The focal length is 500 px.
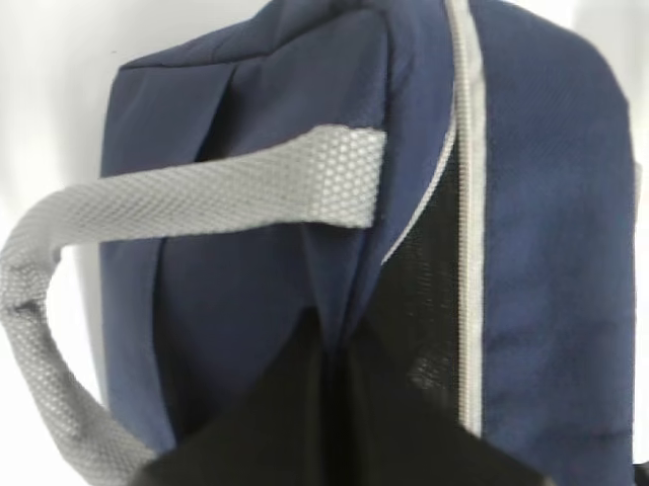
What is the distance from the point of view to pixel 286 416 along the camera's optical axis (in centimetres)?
7.2

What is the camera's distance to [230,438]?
65mm

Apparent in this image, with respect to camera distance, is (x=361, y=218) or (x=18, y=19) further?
(x=18, y=19)

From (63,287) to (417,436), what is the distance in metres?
0.27

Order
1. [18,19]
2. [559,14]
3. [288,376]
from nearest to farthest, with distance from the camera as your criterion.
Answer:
1. [288,376]
2. [18,19]
3. [559,14]

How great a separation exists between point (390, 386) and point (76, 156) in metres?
0.26

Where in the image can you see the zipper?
[469, 253]

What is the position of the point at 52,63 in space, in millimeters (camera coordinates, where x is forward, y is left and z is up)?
(280, 151, 91)

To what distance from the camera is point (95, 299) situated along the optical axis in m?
0.29

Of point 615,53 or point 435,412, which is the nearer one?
point 435,412

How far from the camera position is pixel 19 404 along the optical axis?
0.28 meters

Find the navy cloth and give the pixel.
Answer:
(254, 294)

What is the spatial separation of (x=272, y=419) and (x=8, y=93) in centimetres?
27.8

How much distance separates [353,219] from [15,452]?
0.28m

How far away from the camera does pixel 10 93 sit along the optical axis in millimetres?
273

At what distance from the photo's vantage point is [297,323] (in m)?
0.11

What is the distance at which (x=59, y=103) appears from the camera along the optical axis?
0.28 meters

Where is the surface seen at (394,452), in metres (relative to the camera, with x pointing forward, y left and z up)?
(0.062, -0.009, -0.028)

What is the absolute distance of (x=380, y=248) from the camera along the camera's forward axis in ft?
0.33
